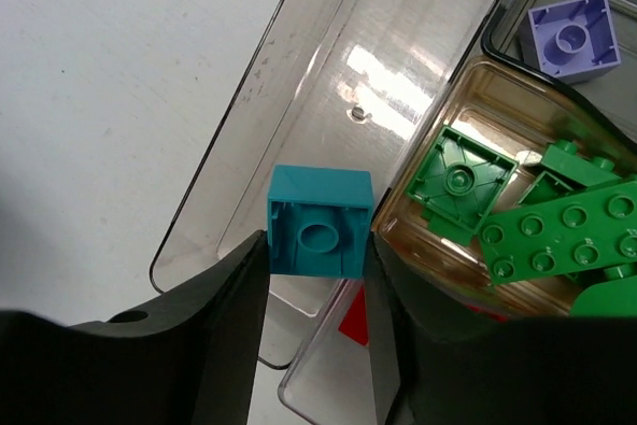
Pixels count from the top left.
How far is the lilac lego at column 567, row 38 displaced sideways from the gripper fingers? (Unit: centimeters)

right 10.7 centimeters

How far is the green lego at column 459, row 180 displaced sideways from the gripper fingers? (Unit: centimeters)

right 5.5 centimeters

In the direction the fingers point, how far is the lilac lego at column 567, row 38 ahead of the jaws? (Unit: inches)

approx. 3.4 inches

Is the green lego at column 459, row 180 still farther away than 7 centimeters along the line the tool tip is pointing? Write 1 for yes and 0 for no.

0

